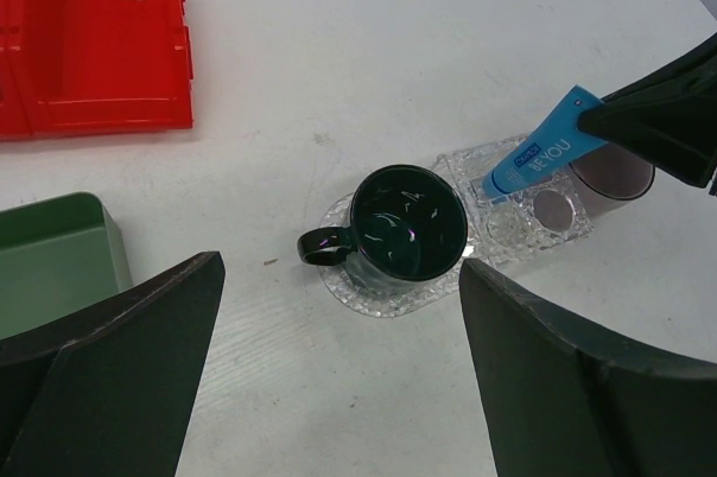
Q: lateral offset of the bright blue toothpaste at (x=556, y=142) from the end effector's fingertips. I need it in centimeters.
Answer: About 14.3 centimeters to the right.
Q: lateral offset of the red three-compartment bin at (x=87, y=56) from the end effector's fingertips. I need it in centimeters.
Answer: About 24.3 centimeters to the left.
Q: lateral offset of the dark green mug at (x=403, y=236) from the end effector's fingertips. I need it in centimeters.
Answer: About 4.4 centimeters to the right.
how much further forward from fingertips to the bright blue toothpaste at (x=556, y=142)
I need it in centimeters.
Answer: Around 16.3 centimeters to go.
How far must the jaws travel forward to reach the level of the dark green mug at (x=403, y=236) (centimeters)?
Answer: The dark green mug at (x=403, y=236): 15.9 centimeters.
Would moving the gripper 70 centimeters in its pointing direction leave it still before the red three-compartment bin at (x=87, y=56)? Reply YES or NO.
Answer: NO.
